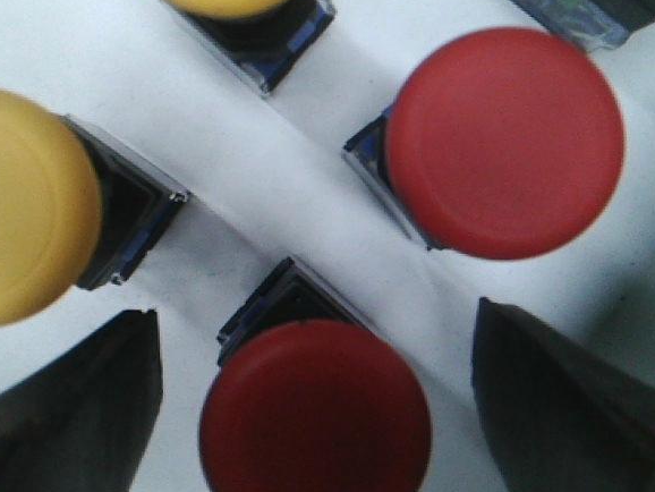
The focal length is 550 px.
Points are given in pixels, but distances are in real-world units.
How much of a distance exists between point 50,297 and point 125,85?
87 mm

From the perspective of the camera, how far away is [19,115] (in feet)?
0.27

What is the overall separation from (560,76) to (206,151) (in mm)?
101

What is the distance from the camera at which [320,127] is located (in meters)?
0.16

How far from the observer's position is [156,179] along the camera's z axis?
0.14 m

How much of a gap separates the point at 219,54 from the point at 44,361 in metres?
0.10

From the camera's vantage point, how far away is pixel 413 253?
16.6 cm

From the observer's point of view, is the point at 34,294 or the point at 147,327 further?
the point at 147,327

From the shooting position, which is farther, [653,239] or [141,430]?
[653,239]

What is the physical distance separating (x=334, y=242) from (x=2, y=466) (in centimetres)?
11.2

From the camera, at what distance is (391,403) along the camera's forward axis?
0.298 ft

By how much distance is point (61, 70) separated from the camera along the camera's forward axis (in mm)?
153

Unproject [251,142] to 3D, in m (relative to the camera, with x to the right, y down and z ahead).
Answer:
(-0.022, -0.030, 0.159)

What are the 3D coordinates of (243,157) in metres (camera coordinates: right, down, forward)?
(-0.024, -0.026, 0.159)

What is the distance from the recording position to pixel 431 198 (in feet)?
0.29

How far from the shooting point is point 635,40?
0.17 m

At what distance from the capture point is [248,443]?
0.296 feet

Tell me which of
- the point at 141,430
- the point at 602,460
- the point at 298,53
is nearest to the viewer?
the point at 602,460

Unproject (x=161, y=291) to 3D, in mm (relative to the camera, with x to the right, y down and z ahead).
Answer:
(-48, 13, 162)

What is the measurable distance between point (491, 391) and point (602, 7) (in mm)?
98

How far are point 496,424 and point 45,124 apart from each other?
0.10m

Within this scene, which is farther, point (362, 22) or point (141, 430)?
point (362, 22)

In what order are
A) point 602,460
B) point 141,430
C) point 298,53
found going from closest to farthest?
point 602,460
point 141,430
point 298,53
